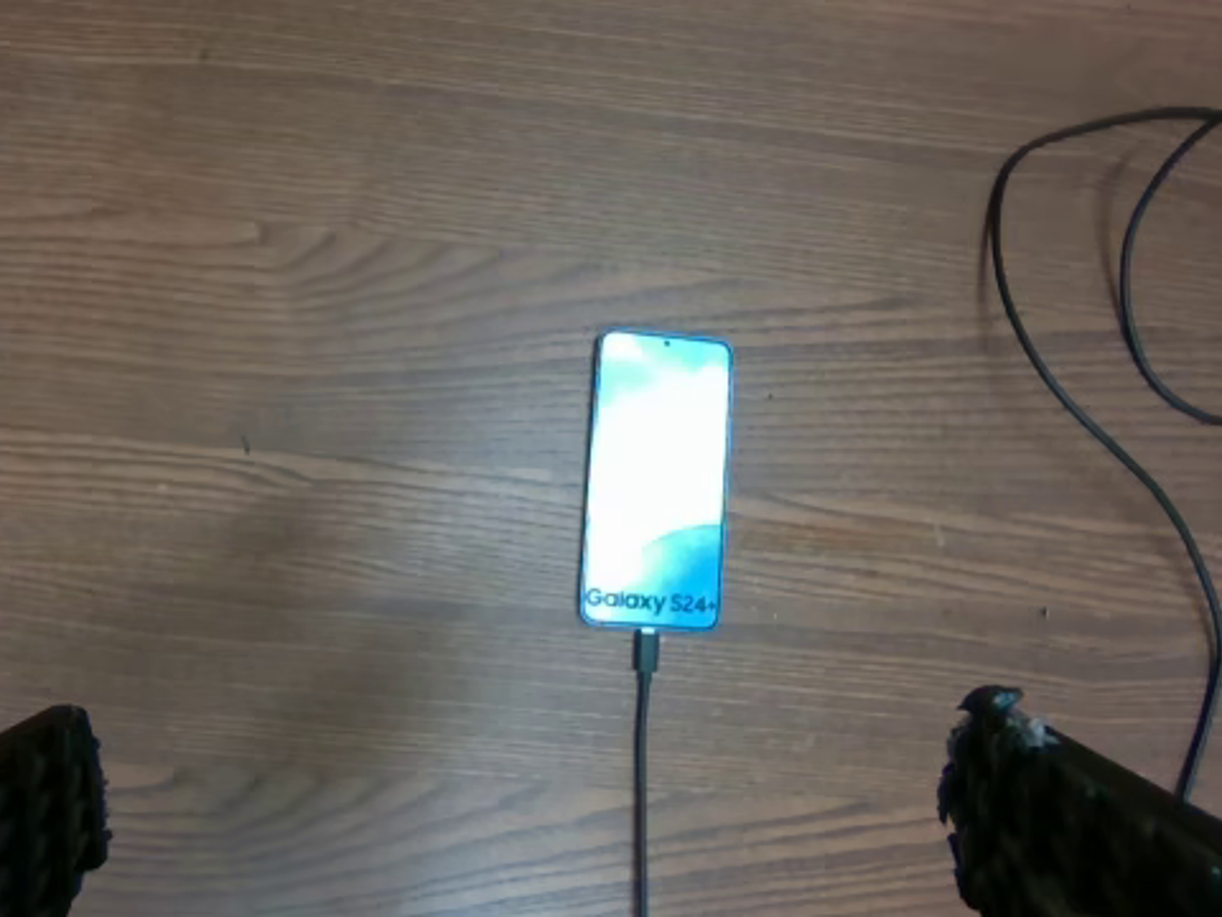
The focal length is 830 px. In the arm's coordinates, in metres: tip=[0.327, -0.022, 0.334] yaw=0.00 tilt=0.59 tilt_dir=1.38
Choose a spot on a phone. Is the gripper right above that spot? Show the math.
Phone: at (660, 411)
Where the gripper would land: (417, 603)
Error right in the picture ≈ 0.128 m
Error up in the picture ≈ 0.103 m
Picture right, in the arm's axes = (cos(yaw), sin(yaw)) = (cos(0.00), sin(0.00)) = (1.000, 0.000)
Picture up, in the arm's axes = (-sin(yaw), cos(yaw)) = (0.000, 1.000)
Move = error right × picture right + error up × picture up = 0.128 × (1.000, 0.000) + 0.103 × (0.000, 1.000) = (0.128, 0.103) m
Goal = tip + move = (0.327, -0.022) + (0.128, 0.103) = (0.455, 0.081) m
Distance to move = √(0.128² + 0.103²) = 0.164 m
Lined up (within 0.02 m)? 0.164 ≥ 0.02, so no
